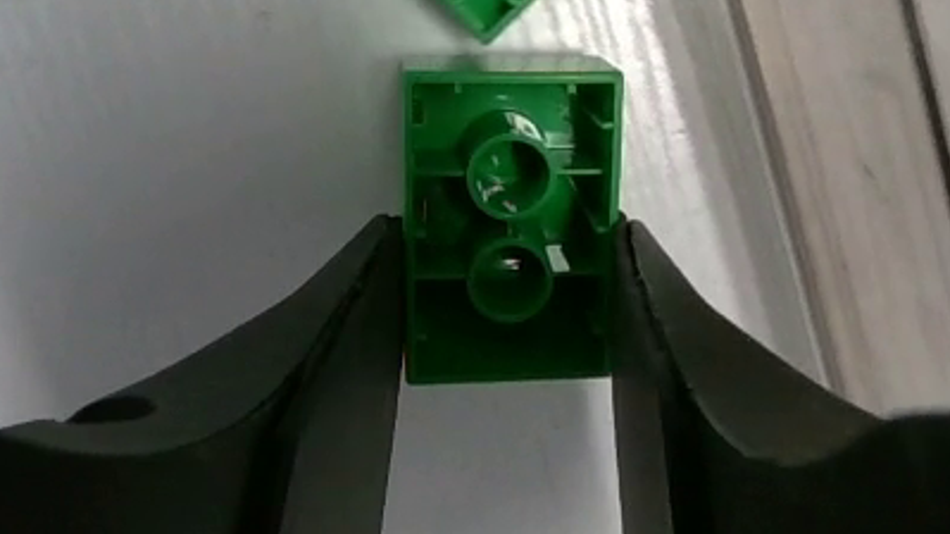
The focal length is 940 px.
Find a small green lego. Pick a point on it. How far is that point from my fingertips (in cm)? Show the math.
Where the fingertips would meet: at (511, 241), depth: about 14.9 cm
Small green lego: at (510, 146), depth: about 14.1 cm
Forward = object depth - fingertip depth = 14.1 - 14.9 = -0.8 cm
Right of the fingertips: about 0.0 cm
Down from the fingertips: about -1.5 cm
Distance = sqrt(forward^2 + right^2 + down^2) = sqrt((-0.8)^2 + 0.0^2 + (-1.5)^2) = 1.7 cm
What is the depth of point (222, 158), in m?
0.152
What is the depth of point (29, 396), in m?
0.154
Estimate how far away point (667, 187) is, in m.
0.164
